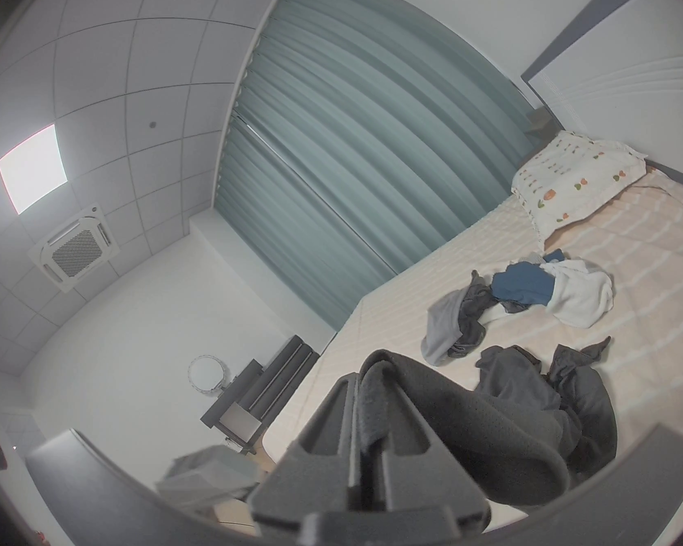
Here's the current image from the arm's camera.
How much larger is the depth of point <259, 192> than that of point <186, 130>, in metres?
0.73
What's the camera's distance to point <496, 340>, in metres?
0.44
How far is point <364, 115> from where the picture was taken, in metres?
1.34
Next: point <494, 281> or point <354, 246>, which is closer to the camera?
point <494, 281>
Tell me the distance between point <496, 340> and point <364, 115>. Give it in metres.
1.64
